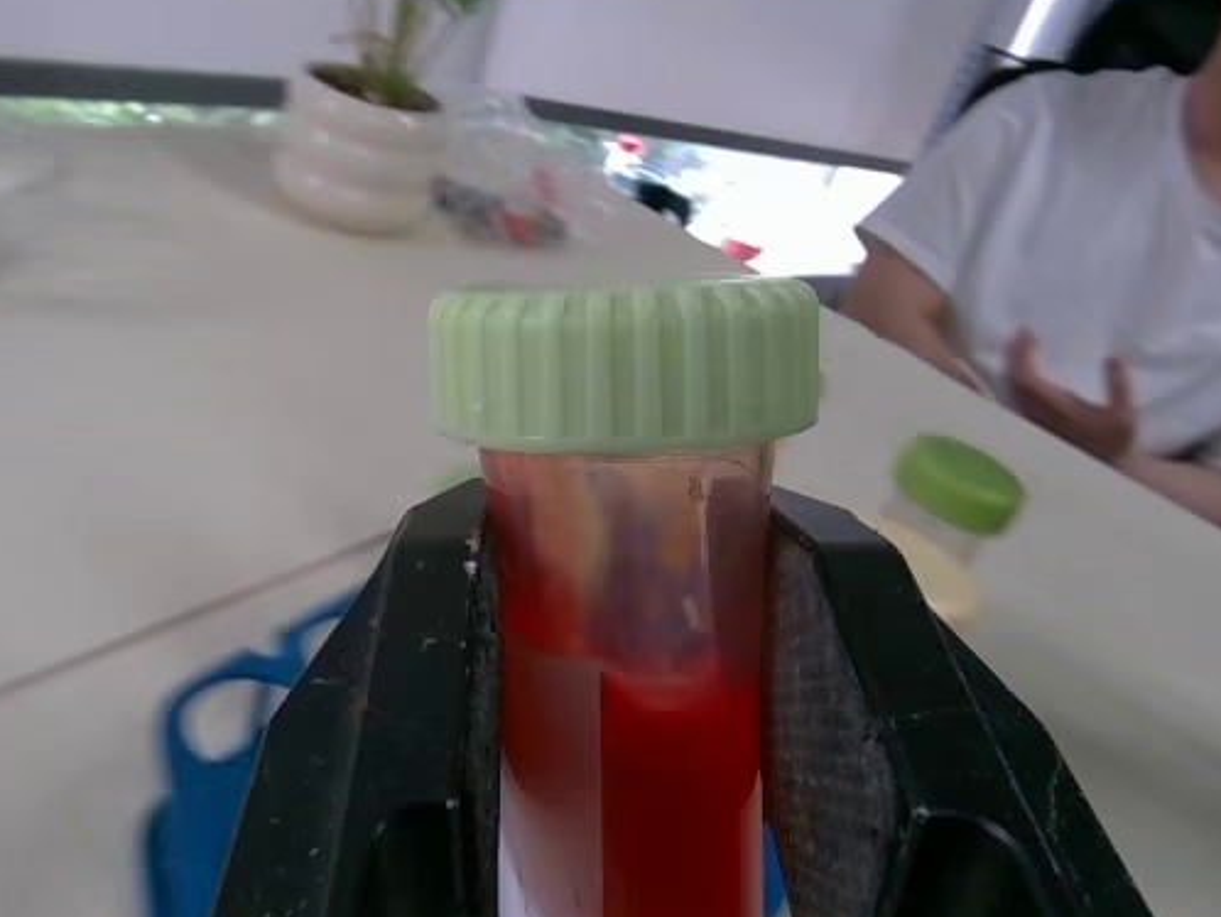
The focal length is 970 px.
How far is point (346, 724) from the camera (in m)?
0.063
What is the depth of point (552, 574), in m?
0.082
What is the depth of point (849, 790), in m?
0.065
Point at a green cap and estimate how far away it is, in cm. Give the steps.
Pixel: (697, 364)
Endpoints: (431, 377), (818, 360)
Size in pixels = √((818 - 431)² + (377 - 360)²) = 387 px
True size ≈ 3.2 cm
Distance from the camera = focal length · true size / size in pixels = 970 · 3.2 / 387 = 8.0 cm
